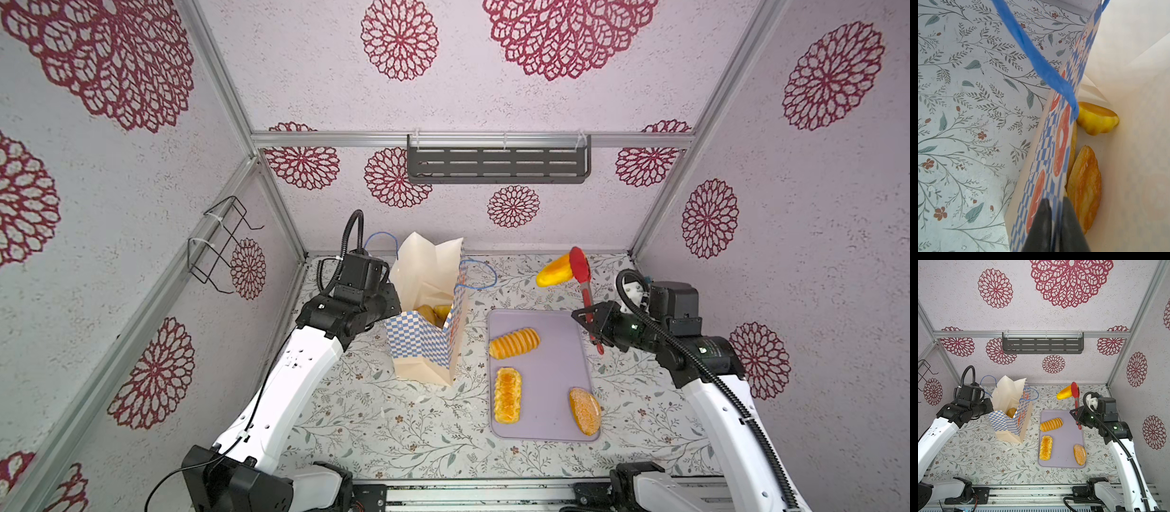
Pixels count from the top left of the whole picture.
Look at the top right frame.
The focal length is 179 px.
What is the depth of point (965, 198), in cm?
29.8
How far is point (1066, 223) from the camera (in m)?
0.073
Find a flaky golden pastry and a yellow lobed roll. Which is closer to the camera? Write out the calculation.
Flaky golden pastry: at (1084, 185), depth: about 29.7 cm
Yellow lobed roll: at (1097, 119), depth: about 32.9 cm
Depths: 29.7 < 32.9
Closer to the camera: flaky golden pastry
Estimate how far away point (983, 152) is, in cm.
32.3
